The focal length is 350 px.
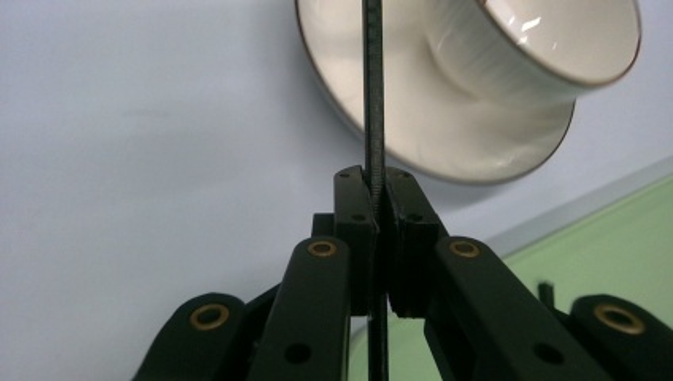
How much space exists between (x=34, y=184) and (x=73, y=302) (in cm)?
5.2

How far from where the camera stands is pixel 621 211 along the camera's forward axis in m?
0.24

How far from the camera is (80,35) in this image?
16.6 cm

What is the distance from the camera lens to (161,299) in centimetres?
14.7

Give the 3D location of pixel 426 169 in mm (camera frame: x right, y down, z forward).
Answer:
(47, -11, 179)

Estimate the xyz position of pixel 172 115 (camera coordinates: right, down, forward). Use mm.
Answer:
(-81, -37, 169)

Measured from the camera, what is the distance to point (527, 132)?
20.6cm

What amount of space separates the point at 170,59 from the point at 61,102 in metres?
0.05

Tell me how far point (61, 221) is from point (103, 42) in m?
0.09

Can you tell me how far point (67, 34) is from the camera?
0.17 meters

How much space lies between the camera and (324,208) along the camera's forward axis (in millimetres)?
180

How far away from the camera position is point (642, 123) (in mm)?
285

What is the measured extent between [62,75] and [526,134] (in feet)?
0.81

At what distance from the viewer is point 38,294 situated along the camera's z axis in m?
0.13

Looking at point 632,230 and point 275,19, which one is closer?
point 275,19

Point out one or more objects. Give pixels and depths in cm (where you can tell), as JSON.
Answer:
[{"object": "shaft", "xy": [373, 96], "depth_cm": 10.0}, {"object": "bowl", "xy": [548, 48]}]

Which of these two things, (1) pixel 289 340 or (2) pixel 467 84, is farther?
(2) pixel 467 84

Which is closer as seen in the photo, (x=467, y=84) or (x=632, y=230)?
(x=467, y=84)
